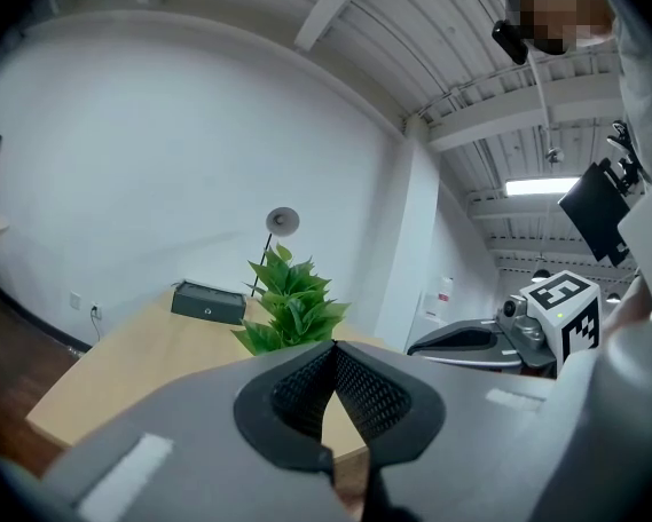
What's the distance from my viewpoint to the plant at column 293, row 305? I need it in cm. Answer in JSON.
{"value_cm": 26.3}
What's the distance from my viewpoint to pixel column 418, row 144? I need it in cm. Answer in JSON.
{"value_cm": 139.2}
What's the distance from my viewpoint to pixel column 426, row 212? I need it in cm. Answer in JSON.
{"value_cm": 145.9}
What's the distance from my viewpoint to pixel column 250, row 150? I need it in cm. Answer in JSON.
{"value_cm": 91.5}
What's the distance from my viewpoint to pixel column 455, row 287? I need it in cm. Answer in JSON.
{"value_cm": 237.1}
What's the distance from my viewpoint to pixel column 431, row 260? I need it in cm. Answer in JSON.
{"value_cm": 193.6}
